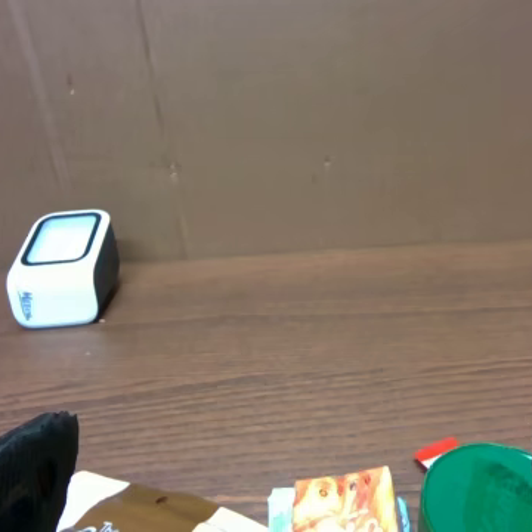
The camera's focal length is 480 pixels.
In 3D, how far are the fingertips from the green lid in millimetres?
138 millimeters away.
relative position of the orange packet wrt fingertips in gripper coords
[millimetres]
16 millimeters to the right, 130 millimeters down and 90 millimeters forward in the gripper frame.
